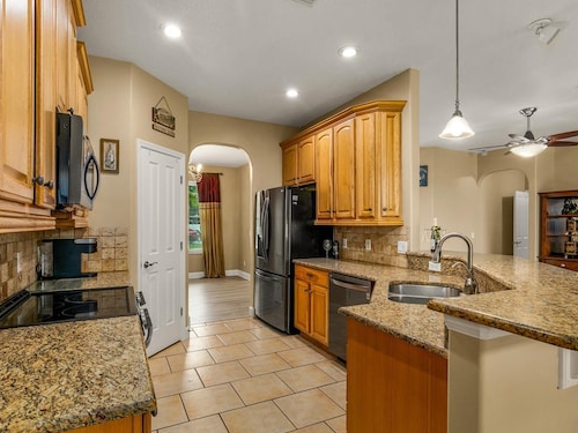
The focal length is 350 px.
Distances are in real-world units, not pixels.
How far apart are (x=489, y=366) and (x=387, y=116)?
8.88ft

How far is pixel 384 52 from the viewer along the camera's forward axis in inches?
115

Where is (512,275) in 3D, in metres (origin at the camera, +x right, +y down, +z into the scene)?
(1.22, 0.32, 1.88)

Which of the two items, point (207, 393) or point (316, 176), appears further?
point (316, 176)

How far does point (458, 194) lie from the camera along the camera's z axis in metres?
6.89

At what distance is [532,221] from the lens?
6192mm

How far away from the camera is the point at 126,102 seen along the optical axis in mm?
3143

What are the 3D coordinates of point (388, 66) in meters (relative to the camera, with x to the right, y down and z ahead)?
(0.91, -1.37, 3.18)

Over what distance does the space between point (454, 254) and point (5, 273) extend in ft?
10.4

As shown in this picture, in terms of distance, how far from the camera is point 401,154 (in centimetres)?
331

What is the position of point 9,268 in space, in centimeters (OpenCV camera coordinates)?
(-150, 28, 187)

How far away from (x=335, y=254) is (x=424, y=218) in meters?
3.04

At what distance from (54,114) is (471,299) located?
1.57 meters

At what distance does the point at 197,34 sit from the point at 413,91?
1959 millimetres

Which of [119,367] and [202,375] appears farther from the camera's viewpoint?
[202,375]

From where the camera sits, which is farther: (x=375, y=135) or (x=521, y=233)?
(x=521, y=233)

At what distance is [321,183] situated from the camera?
162 inches

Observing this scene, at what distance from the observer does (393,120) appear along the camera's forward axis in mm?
3311

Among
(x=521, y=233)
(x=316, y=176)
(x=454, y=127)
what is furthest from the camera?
(x=521, y=233)

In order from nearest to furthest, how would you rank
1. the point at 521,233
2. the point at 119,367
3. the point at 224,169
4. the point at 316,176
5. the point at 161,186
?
the point at 119,367 → the point at 161,186 → the point at 316,176 → the point at 521,233 → the point at 224,169

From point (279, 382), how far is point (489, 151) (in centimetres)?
608

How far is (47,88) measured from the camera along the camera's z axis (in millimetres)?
1218

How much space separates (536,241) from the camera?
6.07 metres
